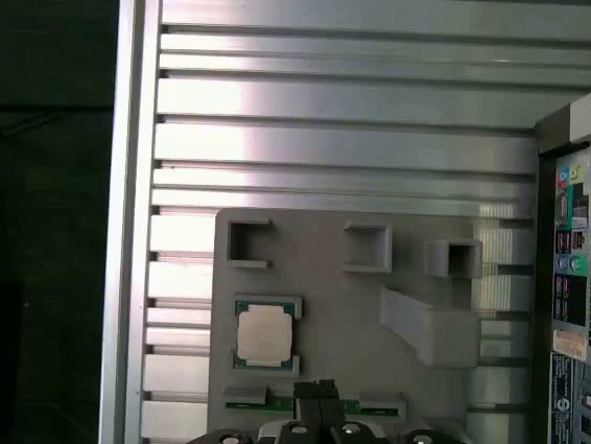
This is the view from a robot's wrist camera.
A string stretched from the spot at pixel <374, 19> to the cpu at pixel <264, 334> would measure 0.29 m.
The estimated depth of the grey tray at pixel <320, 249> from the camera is 0.35 m.
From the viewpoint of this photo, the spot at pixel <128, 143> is 0.36 m away.
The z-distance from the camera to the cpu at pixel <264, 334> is 0.33 m.
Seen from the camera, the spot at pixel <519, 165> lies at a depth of 0.36 m.
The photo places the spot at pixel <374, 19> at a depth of 0.37 m.
